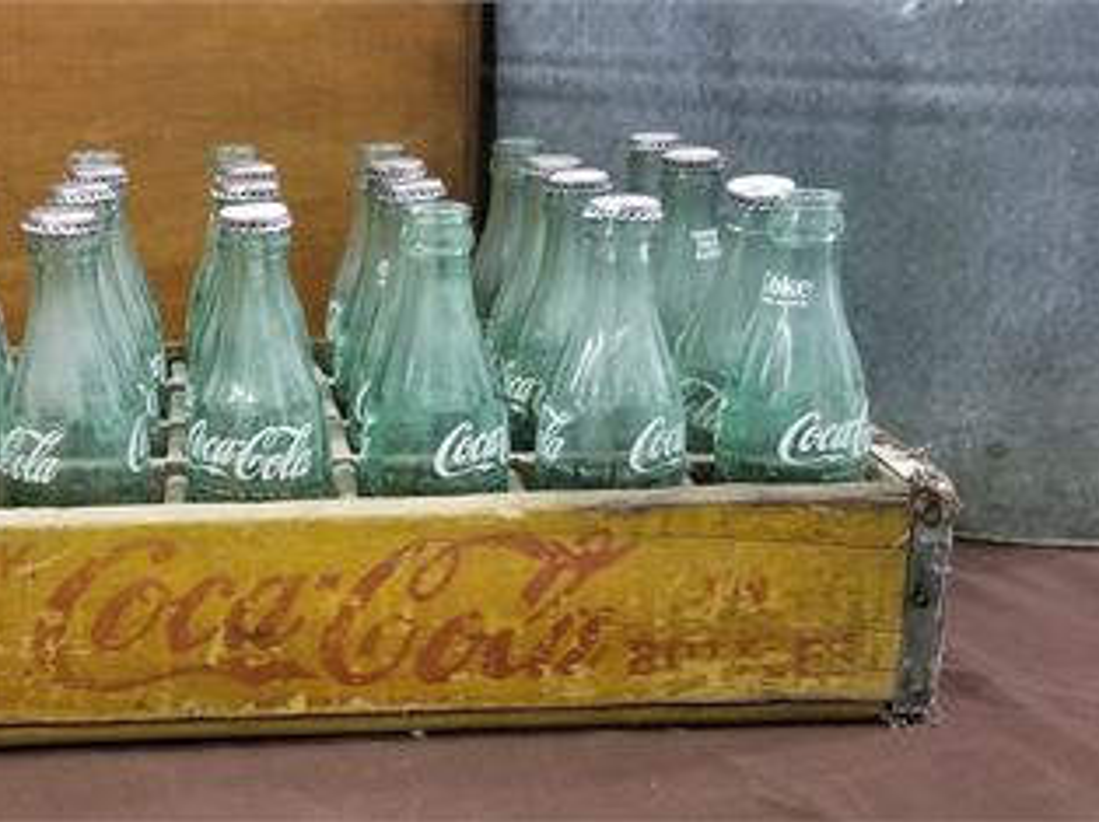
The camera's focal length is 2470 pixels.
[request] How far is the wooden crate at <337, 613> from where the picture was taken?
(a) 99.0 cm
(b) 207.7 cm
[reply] a
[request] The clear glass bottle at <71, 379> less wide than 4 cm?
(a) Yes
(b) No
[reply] b
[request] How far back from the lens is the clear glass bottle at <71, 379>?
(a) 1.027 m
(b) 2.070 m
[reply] a
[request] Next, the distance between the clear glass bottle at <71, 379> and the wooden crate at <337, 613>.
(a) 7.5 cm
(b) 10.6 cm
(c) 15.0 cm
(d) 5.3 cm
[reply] c
